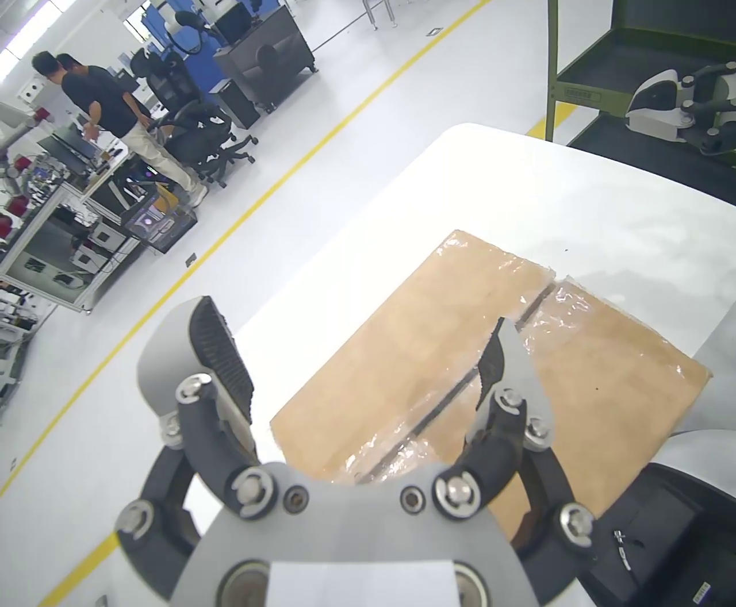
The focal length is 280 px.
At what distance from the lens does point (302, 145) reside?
230.9cm

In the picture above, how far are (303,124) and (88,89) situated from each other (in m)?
1.90

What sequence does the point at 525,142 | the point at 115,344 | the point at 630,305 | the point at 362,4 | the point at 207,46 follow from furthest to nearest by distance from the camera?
the point at 362,4
the point at 207,46
the point at 115,344
the point at 525,142
the point at 630,305

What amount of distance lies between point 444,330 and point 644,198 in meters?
0.42

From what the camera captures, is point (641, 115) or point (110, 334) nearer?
point (641, 115)

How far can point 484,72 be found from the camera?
170.0cm

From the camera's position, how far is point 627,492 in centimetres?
49.5

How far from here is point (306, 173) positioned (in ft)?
6.82

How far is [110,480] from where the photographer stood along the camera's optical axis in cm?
153.2

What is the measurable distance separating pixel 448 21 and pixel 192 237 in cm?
298.3

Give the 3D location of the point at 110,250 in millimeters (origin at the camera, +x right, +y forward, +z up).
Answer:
(-2502, 2643, 564)

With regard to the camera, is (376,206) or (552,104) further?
(552,104)

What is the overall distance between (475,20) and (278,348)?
3.06m

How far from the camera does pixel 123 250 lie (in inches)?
106.39

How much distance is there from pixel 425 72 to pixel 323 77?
1.39m

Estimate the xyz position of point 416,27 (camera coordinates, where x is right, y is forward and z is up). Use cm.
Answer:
(55.6, 246.0, 267.2)

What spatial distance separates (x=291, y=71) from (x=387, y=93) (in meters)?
1.52

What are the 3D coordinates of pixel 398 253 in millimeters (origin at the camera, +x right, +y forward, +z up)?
(81, 546, 104)

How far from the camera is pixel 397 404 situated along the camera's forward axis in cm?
25.1

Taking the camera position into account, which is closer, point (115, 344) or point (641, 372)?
point (641, 372)

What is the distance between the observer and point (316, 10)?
4.47 meters

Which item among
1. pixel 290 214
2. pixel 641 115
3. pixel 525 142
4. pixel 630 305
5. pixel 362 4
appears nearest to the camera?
pixel 641 115

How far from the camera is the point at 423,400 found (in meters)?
0.24
